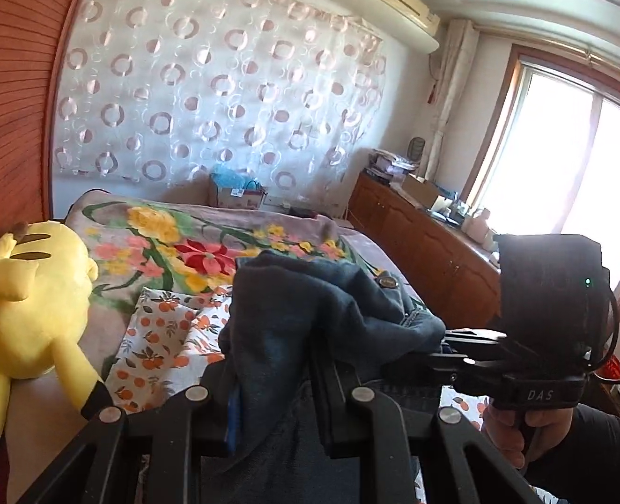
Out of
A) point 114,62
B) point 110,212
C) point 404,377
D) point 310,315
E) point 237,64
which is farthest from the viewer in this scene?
point 237,64

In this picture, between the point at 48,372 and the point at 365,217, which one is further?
the point at 365,217

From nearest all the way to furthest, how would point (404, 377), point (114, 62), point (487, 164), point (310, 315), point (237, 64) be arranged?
point (310, 315) → point (404, 377) → point (114, 62) → point (237, 64) → point (487, 164)

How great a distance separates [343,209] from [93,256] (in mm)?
2084

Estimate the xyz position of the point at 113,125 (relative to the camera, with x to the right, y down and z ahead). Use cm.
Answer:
(-117.0, -80.8, 133.8)

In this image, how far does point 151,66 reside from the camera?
126.3cm

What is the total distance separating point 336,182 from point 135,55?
1.76 m

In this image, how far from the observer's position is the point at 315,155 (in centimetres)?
209.4

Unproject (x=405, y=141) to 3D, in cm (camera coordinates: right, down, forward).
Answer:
(88.2, -101.1, 240.5)

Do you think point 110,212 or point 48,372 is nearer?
point 48,372

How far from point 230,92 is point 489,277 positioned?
1.92 metres

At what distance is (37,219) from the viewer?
23.65 inches

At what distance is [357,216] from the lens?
2418mm

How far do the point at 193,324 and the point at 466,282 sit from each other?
5.183 ft

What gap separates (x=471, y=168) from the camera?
1.94m

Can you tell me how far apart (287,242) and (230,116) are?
1037 millimetres

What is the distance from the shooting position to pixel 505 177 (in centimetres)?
179.8

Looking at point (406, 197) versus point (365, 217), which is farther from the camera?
point (365, 217)

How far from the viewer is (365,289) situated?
0.12 meters

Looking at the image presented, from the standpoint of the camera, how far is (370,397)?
0.248 ft

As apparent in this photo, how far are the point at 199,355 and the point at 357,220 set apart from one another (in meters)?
2.19

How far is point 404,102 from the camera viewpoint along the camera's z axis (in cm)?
217.5

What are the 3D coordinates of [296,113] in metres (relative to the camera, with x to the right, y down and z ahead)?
(-0.074, -0.970, 1.859)
